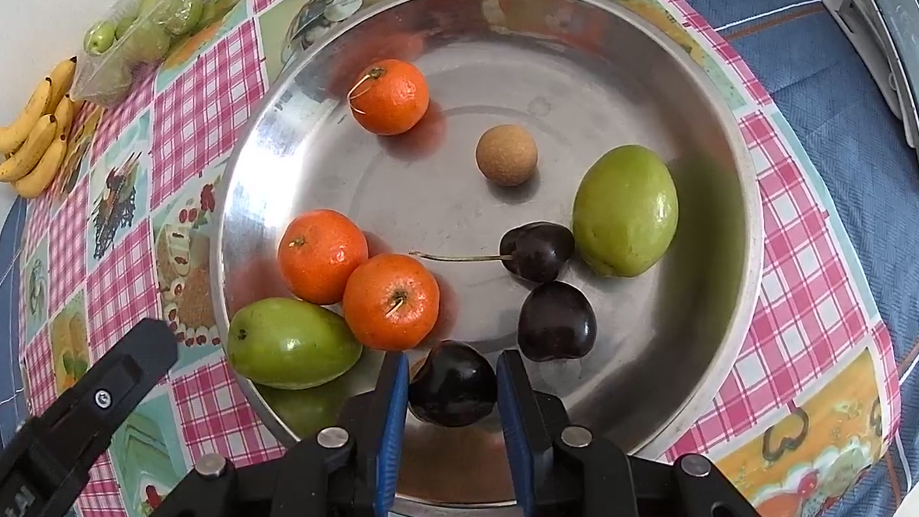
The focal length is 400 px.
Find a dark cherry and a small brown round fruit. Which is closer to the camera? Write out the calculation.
Dark cherry: at (450, 384), depth ≈ 11.4 cm
Small brown round fruit: at (505, 156), depth ≈ 15.5 cm
Comparison: 11.4 < 15.5
Answer: dark cherry
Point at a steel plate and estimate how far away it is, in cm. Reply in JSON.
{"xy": [624, 82], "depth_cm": 15.8}
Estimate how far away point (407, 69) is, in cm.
16.9
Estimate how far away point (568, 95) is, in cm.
17.3
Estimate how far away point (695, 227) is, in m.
0.139
